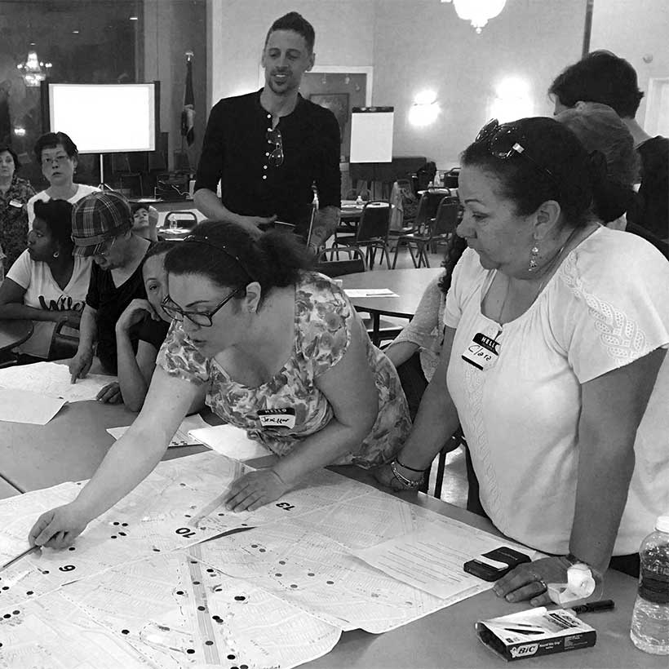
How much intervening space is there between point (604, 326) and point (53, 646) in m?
0.95

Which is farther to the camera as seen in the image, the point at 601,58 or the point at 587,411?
the point at 601,58

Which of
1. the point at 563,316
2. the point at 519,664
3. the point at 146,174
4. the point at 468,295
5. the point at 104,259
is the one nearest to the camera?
the point at 519,664

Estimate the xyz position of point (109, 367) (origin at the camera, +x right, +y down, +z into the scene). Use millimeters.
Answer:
(-716, 105, 2705)

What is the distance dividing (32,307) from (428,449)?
8.11 ft

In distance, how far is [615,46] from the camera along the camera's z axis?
328 inches

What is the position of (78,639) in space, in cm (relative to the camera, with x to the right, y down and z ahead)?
(-36, 43, 121)

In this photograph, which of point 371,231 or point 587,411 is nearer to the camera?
point 587,411

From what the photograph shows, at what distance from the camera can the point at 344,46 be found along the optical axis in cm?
1111

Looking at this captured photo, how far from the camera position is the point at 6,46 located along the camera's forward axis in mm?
7961

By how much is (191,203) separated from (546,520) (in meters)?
7.61

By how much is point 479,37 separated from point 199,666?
1105cm

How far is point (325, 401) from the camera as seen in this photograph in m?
1.81

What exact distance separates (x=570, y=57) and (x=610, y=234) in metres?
9.31

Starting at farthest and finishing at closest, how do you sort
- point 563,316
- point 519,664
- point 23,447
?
point 23,447 > point 563,316 > point 519,664

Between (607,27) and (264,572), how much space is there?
332 inches

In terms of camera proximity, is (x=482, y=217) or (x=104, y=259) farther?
(x=104, y=259)

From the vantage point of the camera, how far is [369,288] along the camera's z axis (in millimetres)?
4379

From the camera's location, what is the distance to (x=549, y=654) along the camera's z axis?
1.19m

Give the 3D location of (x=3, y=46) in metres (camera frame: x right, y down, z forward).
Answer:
(-3.10, -2.69, 7.95)

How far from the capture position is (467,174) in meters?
1.48

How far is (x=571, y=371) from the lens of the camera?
1422mm

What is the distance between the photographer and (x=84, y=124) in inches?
306
